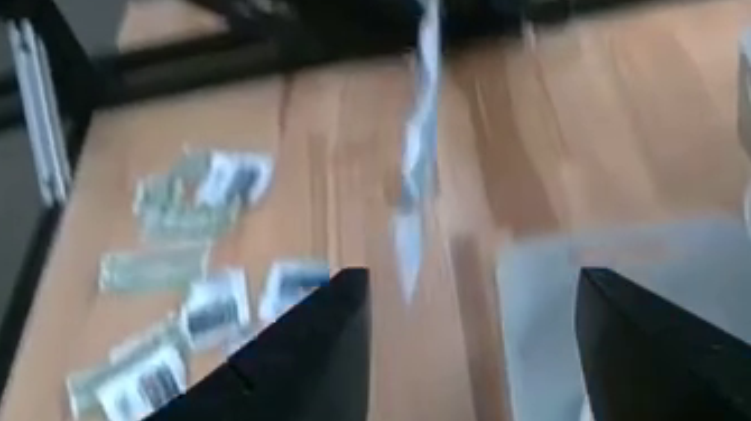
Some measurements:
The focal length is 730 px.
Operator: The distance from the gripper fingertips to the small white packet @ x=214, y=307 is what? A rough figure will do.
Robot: 428 mm
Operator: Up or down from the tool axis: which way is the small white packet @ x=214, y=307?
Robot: down
